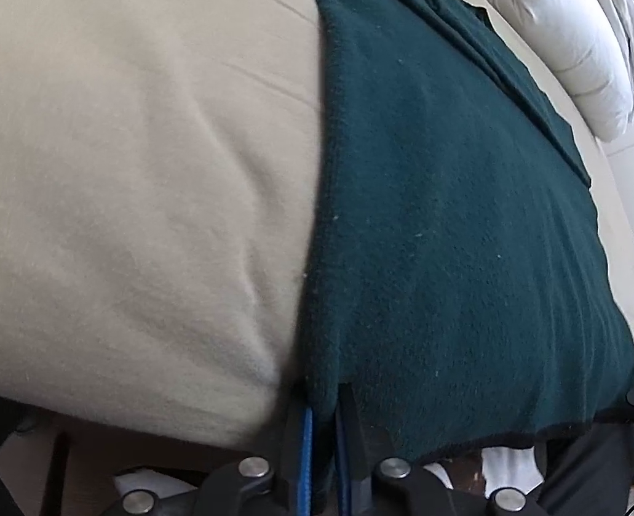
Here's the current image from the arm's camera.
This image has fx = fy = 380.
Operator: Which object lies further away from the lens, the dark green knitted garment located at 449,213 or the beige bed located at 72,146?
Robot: The dark green knitted garment.
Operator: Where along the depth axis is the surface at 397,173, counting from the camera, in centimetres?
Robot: Approximately 13.8 centimetres.
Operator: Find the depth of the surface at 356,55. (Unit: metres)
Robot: Estimated at 0.151 metres.
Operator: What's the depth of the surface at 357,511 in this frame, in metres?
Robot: Around 0.063 metres.
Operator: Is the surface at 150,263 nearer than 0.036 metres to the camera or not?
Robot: no
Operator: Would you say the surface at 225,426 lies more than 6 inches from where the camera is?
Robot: no
